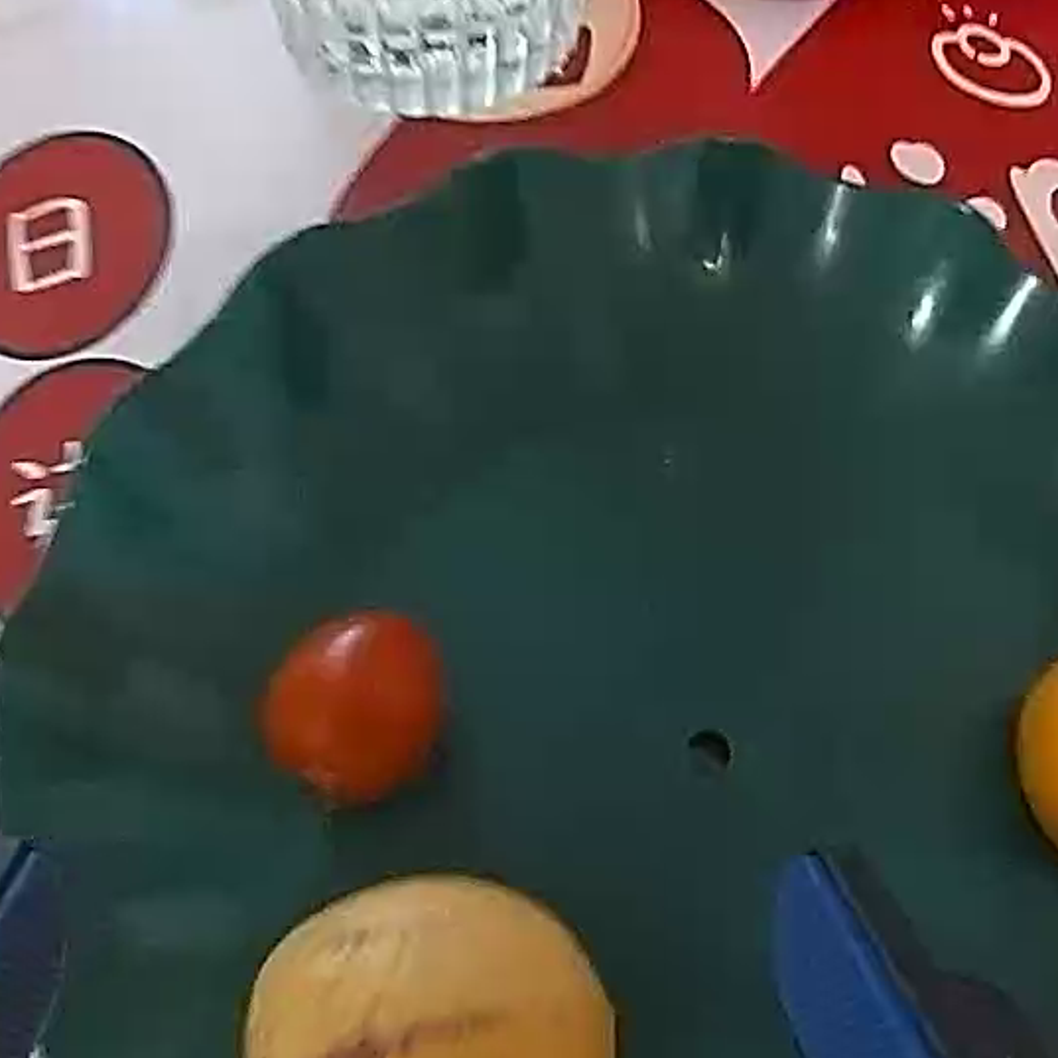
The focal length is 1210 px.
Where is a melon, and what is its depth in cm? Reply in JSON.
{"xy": [426, 1051], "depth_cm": 14.4}
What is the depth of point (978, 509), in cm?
21.4
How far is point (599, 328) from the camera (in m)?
0.224
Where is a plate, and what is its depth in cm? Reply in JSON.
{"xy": [668, 322], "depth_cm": 22.4}
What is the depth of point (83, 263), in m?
0.258
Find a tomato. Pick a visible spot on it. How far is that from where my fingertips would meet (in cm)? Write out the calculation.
Where the fingertips would meet: pixel (402, 867), depth ~ 13.1 cm
Tomato: pixel (349, 702), depth ~ 19.0 cm
Ahead = object depth - fingertip depth = 19.0 - 13.1 = 5.9 cm
Right of the fingertips ~ -0.8 cm
Down from the fingertips ~ -1.1 cm
Distance = sqrt(ahead**2 + right**2 + down**2) = sqrt(5.9**2 + (-0.8)**2 + (-1.1)**2) = 6.1 cm
